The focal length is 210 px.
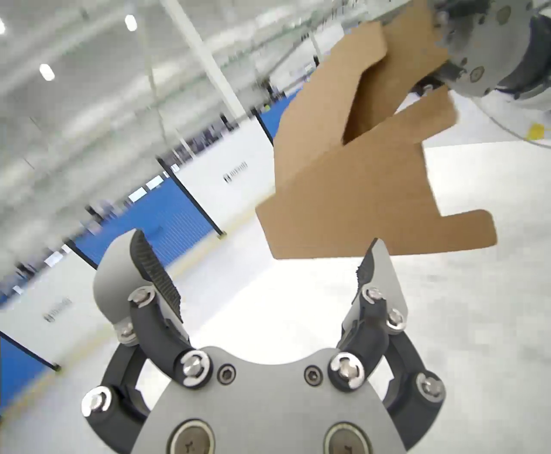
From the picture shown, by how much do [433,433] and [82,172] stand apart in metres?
5.723

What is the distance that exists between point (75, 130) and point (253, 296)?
5260 mm

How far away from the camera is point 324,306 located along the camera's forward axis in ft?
1.184

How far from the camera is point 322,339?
0.315 metres

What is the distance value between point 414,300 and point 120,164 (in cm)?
551.9

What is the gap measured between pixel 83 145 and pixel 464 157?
553.5 centimetres

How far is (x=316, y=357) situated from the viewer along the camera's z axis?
63 millimetres

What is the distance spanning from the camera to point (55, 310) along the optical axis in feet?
7.654

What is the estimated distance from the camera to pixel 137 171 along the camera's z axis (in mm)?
4528

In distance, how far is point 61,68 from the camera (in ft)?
9.971

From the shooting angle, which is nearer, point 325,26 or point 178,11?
point 178,11

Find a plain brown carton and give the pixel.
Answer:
[365, 207]

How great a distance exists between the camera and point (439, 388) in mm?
63

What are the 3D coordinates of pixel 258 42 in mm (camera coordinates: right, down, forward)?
(-225, -4585, 4737)

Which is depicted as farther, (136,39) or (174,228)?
(136,39)

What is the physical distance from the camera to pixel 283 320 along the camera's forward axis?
1.258 ft

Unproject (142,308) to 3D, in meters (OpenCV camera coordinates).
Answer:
(-0.047, 0.028, 0.076)

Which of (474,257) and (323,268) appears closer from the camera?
(474,257)
